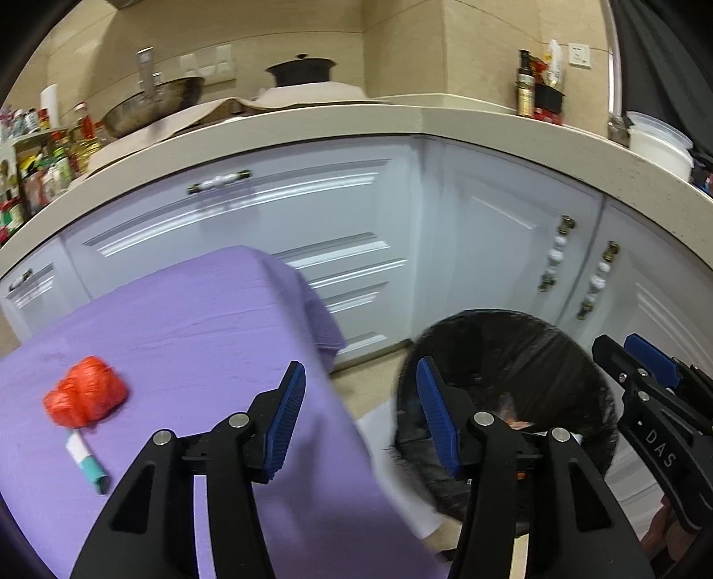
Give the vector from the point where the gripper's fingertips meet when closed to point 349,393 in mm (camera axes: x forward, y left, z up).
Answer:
(704, 35, -267)

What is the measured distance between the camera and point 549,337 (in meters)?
0.302

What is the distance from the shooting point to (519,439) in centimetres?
6.5

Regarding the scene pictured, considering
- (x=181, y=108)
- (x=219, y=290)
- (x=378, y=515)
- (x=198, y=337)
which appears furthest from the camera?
(x=181, y=108)

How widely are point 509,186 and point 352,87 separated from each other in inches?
18.54

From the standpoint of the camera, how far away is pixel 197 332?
213 mm

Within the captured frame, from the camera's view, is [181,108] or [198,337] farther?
[181,108]

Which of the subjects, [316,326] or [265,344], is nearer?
[265,344]

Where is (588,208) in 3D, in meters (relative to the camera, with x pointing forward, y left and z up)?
(0.242, -0.288, 0.115)

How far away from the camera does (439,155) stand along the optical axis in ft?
1.605

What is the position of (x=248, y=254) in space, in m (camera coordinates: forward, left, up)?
(0.332, 0.146, 0.058)

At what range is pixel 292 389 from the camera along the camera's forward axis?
0.099m

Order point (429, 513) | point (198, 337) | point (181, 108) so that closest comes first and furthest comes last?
point (198, 337) < point (429, 513) < point (181, 108)

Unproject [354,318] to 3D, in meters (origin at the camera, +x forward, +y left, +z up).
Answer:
(0.748, 0.017, -0.054)

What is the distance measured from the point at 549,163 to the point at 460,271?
32.4cm

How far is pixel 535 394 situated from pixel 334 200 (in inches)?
19.47

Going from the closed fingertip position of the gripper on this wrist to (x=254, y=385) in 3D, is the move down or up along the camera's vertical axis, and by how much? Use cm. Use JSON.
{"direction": "down", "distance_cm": 2.5}

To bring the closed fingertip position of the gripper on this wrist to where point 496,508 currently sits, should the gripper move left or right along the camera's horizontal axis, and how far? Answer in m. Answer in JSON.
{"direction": "right", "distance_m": 0.030}

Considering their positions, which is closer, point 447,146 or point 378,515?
point 378,515

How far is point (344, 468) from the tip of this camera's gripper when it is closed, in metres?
0.060

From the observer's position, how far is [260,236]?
0.504 m

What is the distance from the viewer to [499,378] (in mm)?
344

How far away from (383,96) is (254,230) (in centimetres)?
67.9

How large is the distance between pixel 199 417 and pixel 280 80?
0.773m

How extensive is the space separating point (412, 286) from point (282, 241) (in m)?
0.391

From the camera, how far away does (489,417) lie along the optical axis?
0.243ft

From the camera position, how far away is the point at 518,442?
0.064m
